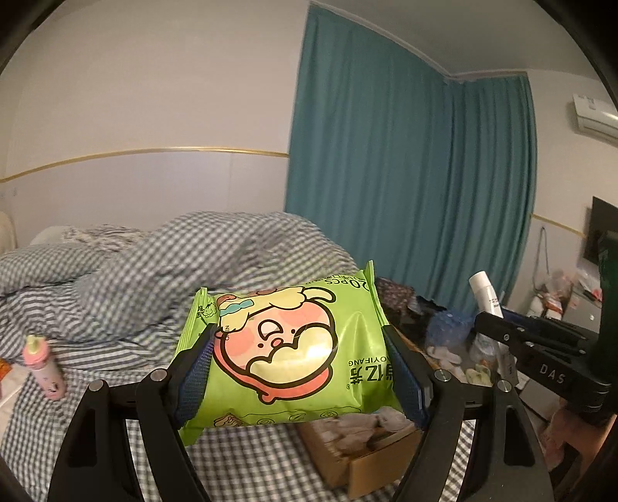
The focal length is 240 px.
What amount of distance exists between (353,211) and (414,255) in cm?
85.8

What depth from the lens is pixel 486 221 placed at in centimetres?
159.5

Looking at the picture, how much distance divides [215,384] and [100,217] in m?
1.448

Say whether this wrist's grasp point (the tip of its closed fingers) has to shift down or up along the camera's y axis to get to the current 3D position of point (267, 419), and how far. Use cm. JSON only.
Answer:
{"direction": "down", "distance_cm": 3.7}

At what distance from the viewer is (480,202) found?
1623mm

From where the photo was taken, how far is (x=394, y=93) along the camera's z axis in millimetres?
1422

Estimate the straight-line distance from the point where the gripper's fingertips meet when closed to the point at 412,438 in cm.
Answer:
26.8

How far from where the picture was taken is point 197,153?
3.617 feet

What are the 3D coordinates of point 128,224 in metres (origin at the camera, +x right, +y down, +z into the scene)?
(-0.962, -0.221, 1.073)

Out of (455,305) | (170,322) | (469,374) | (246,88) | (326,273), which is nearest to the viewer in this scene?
(170,322)

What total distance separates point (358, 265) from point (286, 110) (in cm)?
129.2

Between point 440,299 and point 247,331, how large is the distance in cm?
253.2

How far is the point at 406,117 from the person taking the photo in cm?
154.2

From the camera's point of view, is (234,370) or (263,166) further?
(263,166)

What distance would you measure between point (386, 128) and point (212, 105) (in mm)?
1258

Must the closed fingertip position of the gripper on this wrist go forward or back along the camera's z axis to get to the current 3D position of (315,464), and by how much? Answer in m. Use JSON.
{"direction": "forward", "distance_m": 0.166}

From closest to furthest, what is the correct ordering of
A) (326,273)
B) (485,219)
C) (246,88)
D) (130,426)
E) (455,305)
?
(130,426) → (326,273) → (246,88) → (485,219) → (455,305)

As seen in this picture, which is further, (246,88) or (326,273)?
(246,88)

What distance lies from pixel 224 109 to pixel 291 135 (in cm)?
43.1

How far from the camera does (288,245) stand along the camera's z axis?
0.643 m

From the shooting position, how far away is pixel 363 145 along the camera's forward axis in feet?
4.954

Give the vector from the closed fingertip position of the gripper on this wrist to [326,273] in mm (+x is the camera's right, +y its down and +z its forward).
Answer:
(72, -9, 512)

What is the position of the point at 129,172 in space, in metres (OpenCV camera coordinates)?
(-0.925, -0.502, 0.980)

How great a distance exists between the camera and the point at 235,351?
96mm

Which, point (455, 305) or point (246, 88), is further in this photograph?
point (455, 305)

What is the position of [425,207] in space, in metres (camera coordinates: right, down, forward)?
(1.155, -0.522, 1.929)

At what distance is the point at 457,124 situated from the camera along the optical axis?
65.52 inches
